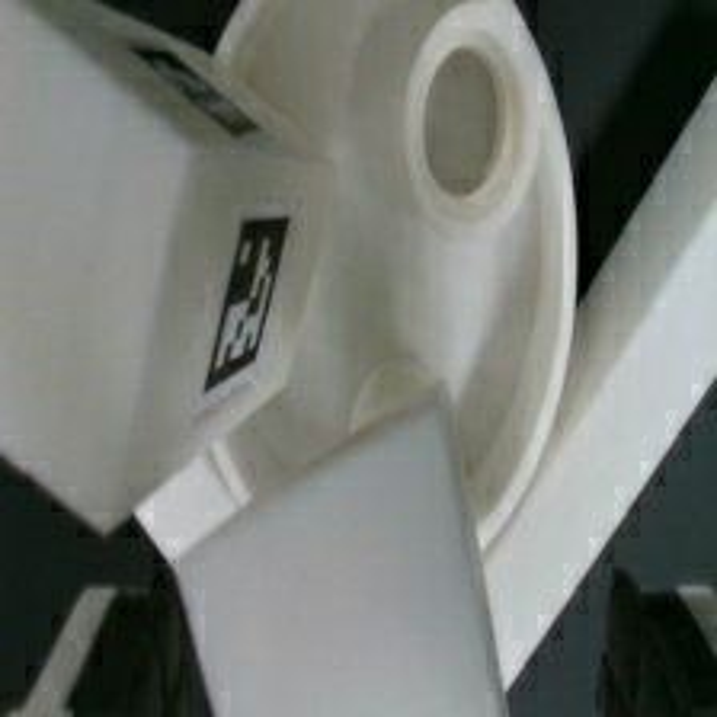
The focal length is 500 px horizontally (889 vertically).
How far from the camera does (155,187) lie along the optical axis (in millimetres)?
67

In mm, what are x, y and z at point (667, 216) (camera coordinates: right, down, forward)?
(80, -20, 134)

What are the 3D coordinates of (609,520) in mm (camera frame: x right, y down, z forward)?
(65, 25, 133)

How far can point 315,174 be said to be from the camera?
11.4 centimetres

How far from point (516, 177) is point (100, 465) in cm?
9.6

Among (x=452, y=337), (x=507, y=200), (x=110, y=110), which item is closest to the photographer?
(x=110, y=110)

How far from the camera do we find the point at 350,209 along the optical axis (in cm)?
14.6

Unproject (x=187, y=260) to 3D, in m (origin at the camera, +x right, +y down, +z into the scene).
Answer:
(-0.025, -0.007, 0.073)

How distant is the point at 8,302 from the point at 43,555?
0.130m

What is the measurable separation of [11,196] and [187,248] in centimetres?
2.2

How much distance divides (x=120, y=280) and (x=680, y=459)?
0.545ft

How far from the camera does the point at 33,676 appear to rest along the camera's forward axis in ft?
0.598

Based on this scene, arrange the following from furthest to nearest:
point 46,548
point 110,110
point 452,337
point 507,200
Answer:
point 46,548 → point 452,337 → point 507,200 → point 110,110

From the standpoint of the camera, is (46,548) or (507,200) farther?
(46,548)

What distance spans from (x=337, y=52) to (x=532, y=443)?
79mm

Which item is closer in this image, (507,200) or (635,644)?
(635,644)

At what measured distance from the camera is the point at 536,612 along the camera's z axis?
0.453ft

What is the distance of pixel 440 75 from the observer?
0.460 ft

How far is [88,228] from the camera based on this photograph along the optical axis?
67 millimetres

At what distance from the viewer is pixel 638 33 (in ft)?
0.472

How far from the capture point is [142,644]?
2.76 inches

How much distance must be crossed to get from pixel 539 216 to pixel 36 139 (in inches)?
4.48
